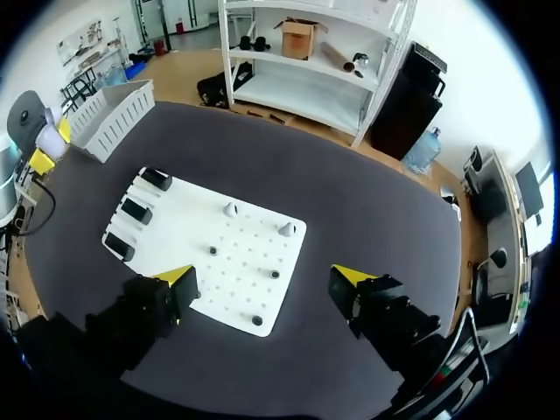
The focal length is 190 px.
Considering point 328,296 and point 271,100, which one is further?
point 271,100

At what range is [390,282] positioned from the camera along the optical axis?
0.223 feet

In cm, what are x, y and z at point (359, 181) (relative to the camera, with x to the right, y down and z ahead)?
(15.3, -3.9, 28.8)

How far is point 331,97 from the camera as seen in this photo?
4.622 feet

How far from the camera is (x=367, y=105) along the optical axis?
4.048ft

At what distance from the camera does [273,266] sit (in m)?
0.219

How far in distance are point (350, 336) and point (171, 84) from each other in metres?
2.742

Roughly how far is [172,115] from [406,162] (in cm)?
172.4

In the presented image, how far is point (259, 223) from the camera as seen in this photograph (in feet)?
0.796

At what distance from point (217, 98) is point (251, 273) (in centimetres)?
165.9

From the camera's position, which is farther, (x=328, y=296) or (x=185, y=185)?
(x=185, y=185)

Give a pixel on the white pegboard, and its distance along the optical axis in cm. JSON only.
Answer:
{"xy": [246, 231], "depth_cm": 23.7}

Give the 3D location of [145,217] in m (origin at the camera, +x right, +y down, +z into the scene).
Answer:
(-0.167, 0.018, 0.210)

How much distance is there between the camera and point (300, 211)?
0.850 feet

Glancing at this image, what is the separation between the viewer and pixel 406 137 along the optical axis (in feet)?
3.624

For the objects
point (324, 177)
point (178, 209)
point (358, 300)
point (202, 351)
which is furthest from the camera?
point (324, 177)

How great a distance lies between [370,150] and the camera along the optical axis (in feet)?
4.432

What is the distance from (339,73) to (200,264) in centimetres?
122.6
